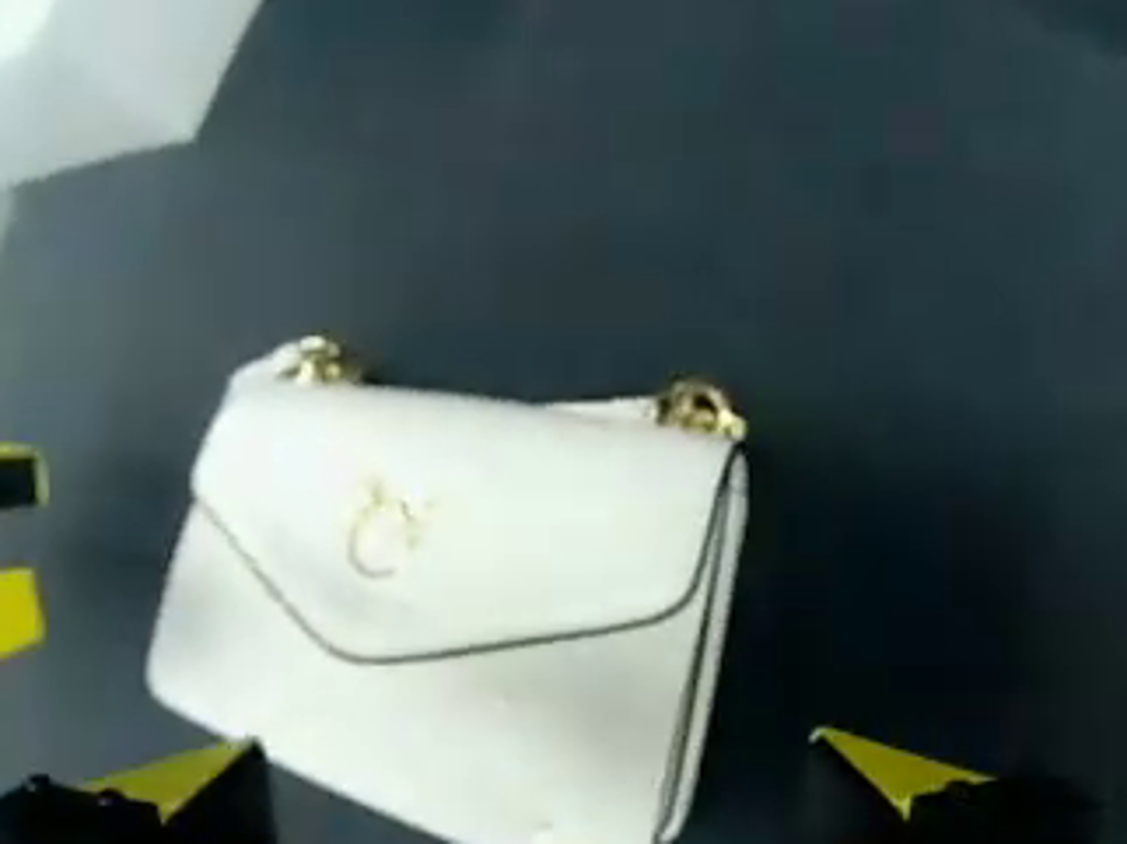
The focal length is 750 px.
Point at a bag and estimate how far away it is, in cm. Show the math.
Pixel: (460, 604)
Edges: (398, 820), (498, 401)
Apparent size = sqrt((498 - 398)^2 + (820 - 401)^2) = 431 px
Physical size: about 13.4 cm
Depth = focal length * physical size / apparent size = 750 * 13.4 / 431 = 23.3 cm
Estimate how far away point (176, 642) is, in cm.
26.0
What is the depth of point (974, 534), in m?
0.209
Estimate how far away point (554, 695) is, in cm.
19.9
